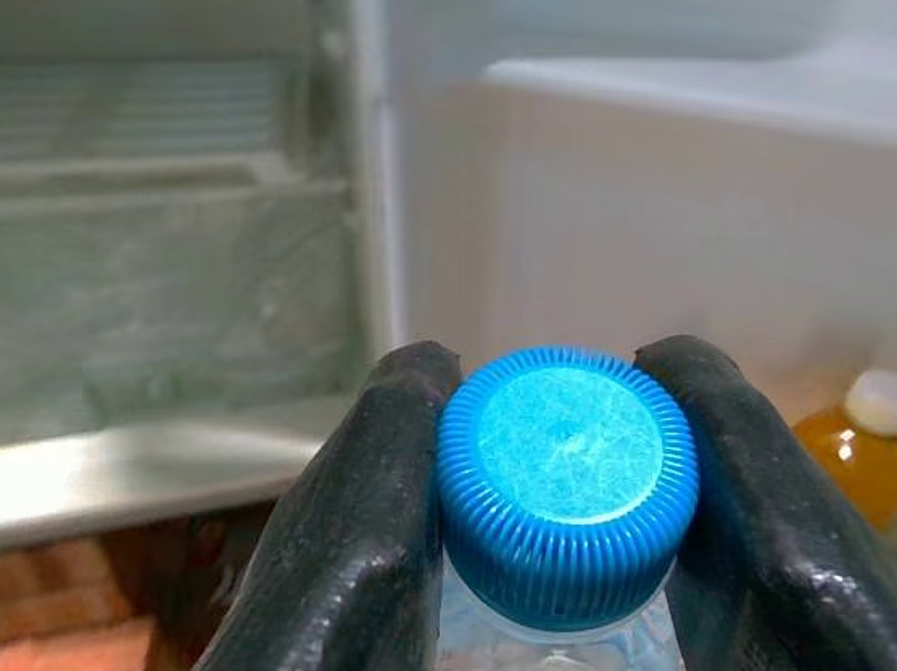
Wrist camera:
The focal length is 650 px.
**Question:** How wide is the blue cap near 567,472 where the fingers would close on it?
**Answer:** 2.8 centimetres

